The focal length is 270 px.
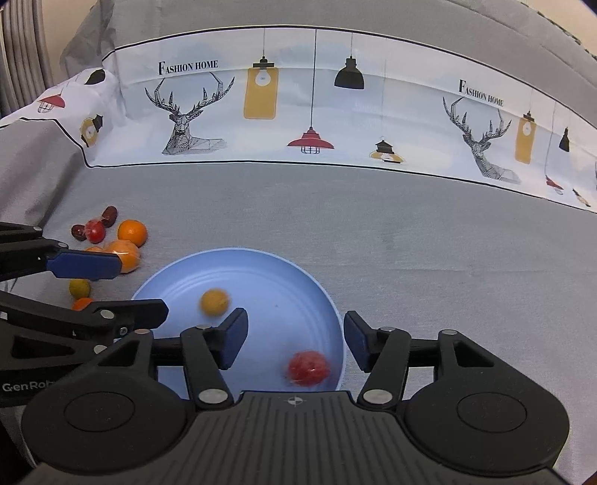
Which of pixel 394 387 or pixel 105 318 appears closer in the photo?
pixel 394 387

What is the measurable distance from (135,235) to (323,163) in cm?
30.5

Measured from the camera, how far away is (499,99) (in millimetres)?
435

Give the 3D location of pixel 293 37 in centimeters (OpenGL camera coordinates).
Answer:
(-0.3, 40.5, -42.3)

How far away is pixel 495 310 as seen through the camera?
0.849 ft

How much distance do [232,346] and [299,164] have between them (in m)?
0.380

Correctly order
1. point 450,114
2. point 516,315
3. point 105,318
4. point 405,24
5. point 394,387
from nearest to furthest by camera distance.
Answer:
point 394,387 → point 105,318 → point 516,315 → point 405,24 → point 450,114

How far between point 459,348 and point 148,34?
67.6cm

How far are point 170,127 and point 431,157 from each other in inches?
20.61

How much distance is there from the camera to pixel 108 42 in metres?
0.398

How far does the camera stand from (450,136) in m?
0.492

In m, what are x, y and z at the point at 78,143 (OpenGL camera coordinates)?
(-0.404, 0.198, -0.378)

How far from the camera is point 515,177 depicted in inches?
18.22

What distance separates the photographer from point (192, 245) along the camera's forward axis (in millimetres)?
315

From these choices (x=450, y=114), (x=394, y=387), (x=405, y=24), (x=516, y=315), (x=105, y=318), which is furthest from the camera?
(x=450, y=114)

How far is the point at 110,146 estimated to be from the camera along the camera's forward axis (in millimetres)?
471

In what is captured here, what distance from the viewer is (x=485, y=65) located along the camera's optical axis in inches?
15.75

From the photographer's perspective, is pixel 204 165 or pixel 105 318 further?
pixel 204 165

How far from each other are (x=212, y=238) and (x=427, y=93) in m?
0.495

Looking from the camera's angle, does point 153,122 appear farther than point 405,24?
Yes

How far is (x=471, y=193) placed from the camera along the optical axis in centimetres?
41.6

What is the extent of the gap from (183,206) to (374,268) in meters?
0.262

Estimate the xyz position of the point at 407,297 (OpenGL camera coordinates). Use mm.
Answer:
(117, -50, -273)
